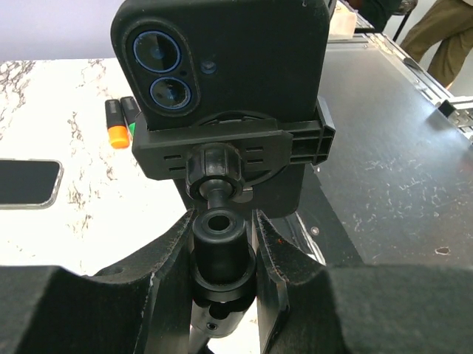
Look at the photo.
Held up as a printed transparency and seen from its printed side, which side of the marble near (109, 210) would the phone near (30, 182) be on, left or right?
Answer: left
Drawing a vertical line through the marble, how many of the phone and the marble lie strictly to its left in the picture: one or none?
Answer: one
